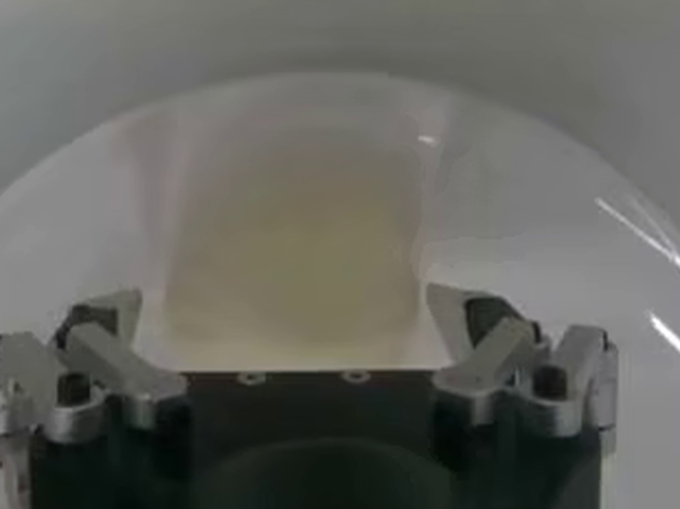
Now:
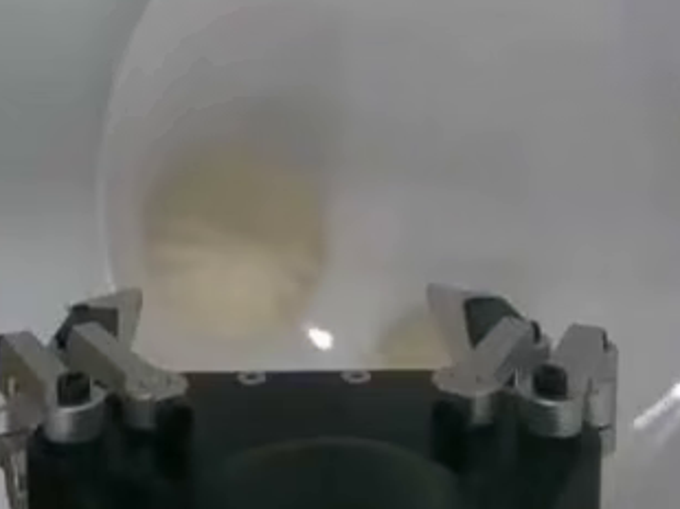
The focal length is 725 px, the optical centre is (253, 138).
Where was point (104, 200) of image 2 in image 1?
out of view
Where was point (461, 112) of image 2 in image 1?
hidden
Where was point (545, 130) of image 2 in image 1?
hidden
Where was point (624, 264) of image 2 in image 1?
out of view
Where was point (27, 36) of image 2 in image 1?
out of view
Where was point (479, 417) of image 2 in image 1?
on the gripper
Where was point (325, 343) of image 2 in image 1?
out of view
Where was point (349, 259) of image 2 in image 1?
out of view
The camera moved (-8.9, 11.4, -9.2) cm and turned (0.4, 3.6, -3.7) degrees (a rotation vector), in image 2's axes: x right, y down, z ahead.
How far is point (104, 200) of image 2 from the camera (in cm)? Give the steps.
Same point in image 1: out of view, so can't triangulate
Depth ≈ 30.5 cm
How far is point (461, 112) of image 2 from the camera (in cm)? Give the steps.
Same point in image 1: hidden, so can't triangulate
Depth ≈ 34.0 cm
